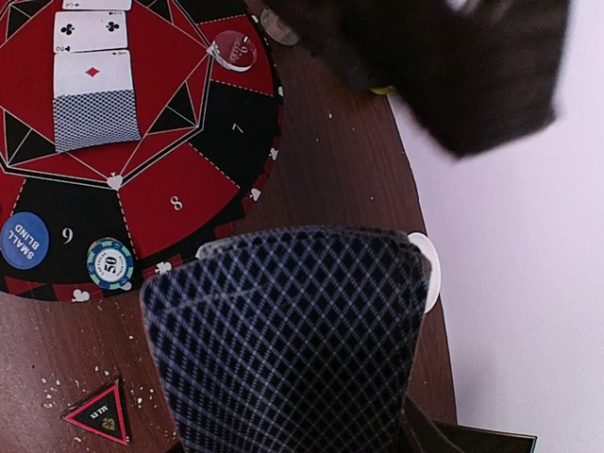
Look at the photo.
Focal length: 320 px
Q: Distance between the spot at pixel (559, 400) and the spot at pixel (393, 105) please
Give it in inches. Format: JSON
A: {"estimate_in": 25}
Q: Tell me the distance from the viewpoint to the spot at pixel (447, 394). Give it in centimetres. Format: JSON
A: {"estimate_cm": 54}
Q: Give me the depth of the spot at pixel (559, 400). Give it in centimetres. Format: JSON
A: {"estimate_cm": 39}
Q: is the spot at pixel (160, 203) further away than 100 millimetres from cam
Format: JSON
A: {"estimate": true}
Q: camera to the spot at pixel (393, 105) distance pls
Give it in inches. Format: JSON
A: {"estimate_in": 22}
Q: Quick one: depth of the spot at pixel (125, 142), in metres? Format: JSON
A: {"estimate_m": 0.27}
